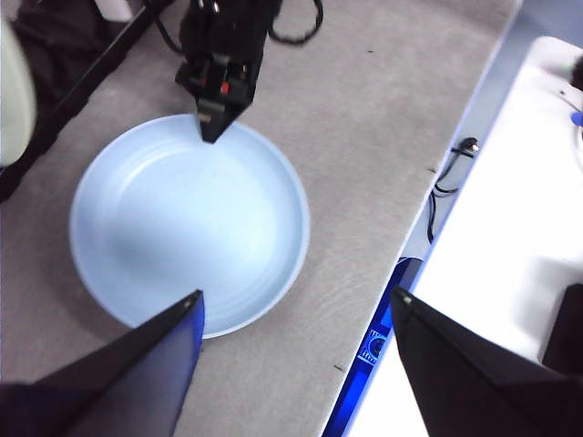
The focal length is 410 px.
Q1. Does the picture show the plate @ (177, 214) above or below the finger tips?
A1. above

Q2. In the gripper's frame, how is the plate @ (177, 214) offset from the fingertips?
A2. 0.115 metres left / 0.061 metres down / 0.253 metres forward

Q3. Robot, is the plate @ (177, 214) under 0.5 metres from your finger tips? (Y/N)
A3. Y

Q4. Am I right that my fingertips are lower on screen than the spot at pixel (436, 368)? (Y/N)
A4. N

